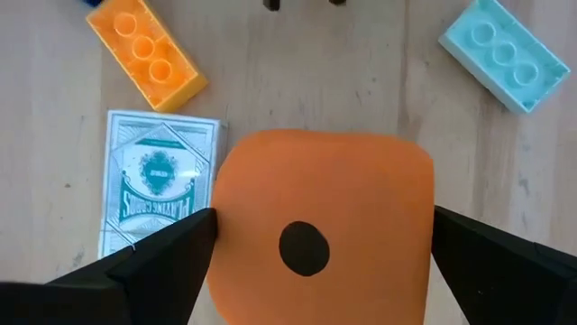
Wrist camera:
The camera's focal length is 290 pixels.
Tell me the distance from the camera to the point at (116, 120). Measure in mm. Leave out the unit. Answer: 166
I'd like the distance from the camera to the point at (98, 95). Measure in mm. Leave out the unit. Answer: 184
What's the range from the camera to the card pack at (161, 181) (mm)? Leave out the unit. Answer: 166
